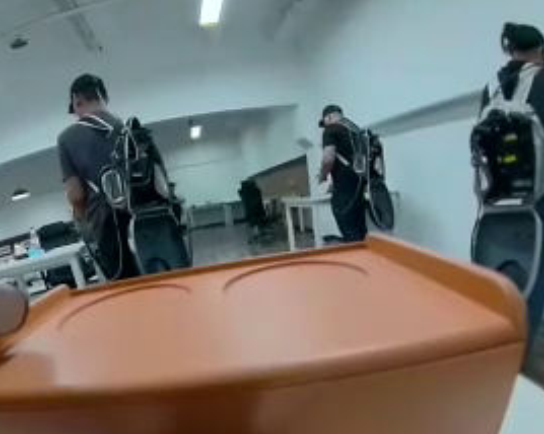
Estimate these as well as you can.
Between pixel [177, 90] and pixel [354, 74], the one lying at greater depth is pixel [177, 90].
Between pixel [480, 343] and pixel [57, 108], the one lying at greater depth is pixel [57, 108].
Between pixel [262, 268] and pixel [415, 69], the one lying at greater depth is pixel [415, 69].
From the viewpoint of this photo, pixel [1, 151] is 3.39 m away.
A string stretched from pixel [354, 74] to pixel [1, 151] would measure 4.53 m.
